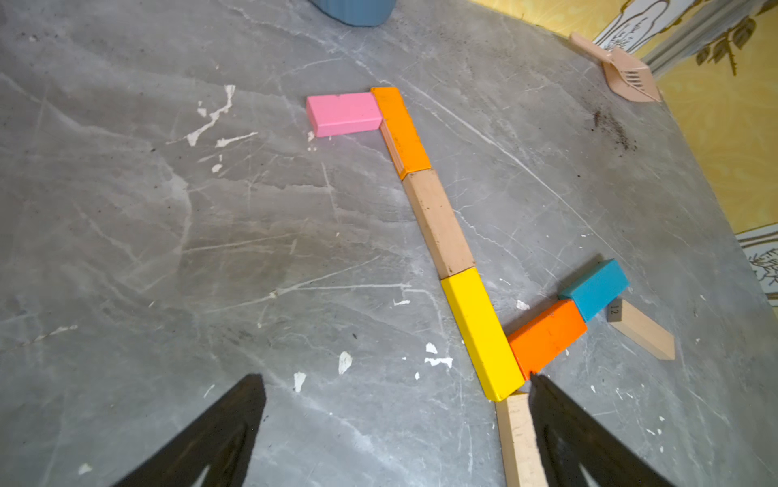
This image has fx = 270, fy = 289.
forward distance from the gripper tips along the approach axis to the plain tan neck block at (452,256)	13 cm.
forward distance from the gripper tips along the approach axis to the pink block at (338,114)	18 cm.
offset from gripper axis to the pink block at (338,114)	4 cm to the left, 7 cm up.
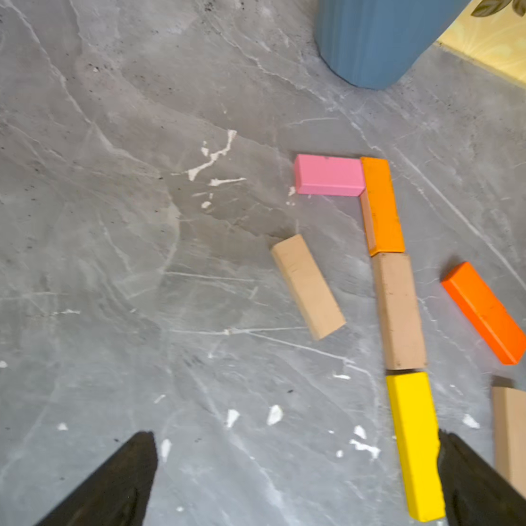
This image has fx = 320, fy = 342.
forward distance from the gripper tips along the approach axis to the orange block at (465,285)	18 cm.
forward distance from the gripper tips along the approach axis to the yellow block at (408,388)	11 cm.
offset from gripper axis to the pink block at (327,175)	3 cm to the right, 3 cm up.
